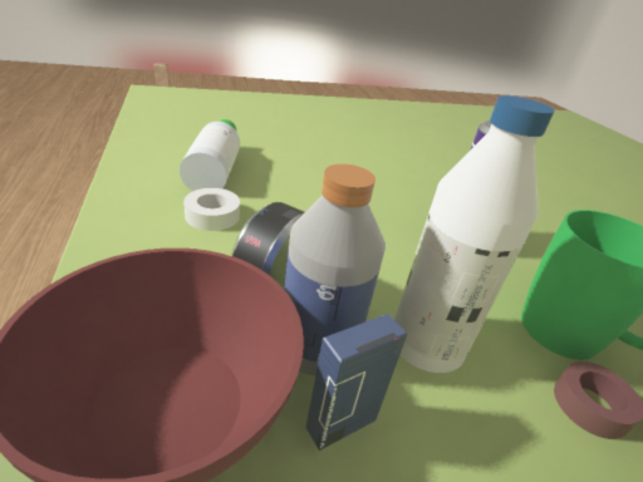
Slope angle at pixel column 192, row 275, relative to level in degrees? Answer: 74
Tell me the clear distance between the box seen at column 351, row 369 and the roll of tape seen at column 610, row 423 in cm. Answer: 14
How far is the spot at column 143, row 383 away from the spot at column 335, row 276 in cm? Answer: 14
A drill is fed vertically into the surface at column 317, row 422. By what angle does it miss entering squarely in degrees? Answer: 90
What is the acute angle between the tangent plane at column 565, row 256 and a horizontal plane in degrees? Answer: 89
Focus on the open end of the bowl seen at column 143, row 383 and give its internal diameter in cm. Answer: 15
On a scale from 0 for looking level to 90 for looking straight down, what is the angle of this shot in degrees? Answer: 35
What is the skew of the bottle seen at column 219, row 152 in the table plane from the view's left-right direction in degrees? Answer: 89
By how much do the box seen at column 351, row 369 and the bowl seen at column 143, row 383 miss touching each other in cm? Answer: 1
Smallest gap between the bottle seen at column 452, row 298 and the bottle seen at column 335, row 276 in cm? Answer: 3
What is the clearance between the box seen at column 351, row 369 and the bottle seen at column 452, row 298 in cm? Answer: 5
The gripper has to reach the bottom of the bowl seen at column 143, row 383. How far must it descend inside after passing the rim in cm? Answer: 6
